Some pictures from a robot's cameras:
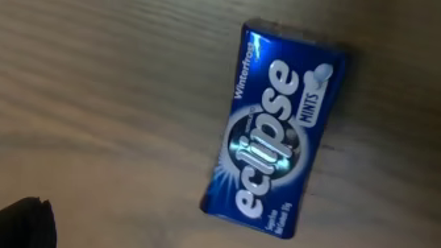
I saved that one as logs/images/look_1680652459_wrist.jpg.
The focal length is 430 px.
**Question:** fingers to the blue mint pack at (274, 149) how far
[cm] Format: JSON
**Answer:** {"result_cm": 5.2}

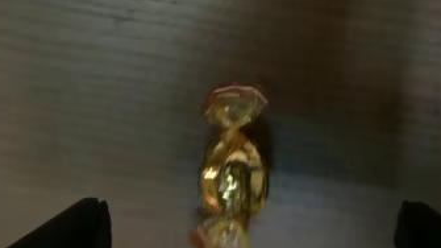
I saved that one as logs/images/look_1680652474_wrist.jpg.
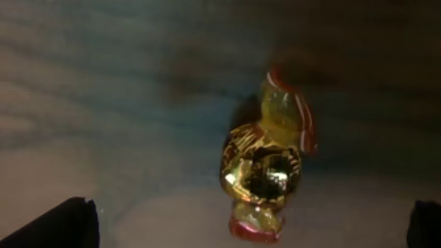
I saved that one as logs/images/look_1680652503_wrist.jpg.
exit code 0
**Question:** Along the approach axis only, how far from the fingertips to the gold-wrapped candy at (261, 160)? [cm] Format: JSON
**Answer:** {"result_cm": 1.5}

